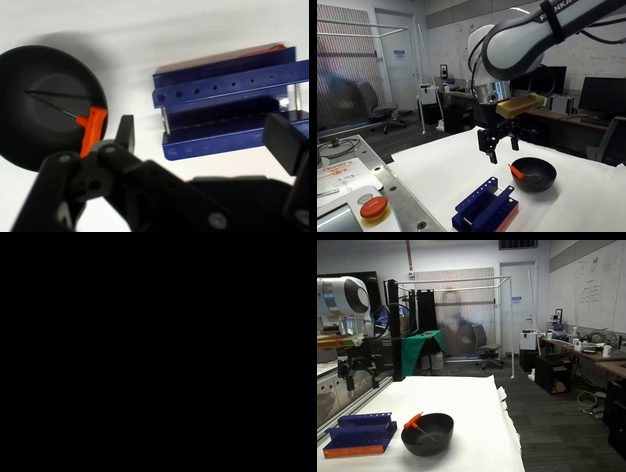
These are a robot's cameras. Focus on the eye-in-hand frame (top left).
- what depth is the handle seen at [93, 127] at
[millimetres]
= 353
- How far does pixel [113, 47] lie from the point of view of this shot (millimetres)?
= 388
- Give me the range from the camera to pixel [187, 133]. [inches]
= 14.8
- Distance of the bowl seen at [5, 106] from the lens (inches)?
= 15.1
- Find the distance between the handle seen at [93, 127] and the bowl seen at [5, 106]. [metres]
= 0.154
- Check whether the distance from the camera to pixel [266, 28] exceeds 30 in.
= no
